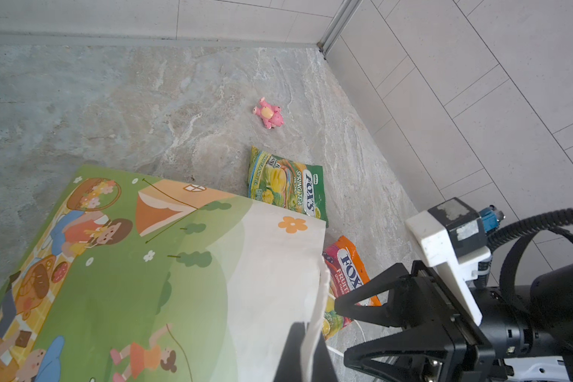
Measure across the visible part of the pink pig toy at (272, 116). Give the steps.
Actual size ≈ 6.7 cm
Opposite edges: (259, 101), (280, 126)
Size in pixels = √((280 - 259)² + (126 - 101)²) = 33 px
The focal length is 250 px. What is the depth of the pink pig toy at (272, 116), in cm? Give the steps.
Depth = focal length × actual size / size in pixels = 250 × 6.7 / 33 = 50.8 cm
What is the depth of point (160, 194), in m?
0.211
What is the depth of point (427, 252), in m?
0.183
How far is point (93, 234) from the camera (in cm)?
18.4
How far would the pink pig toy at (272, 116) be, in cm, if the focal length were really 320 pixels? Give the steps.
Depth = focal length × actual size / size in pixels = 320 × 6.7 / 33 = 65.0 cm
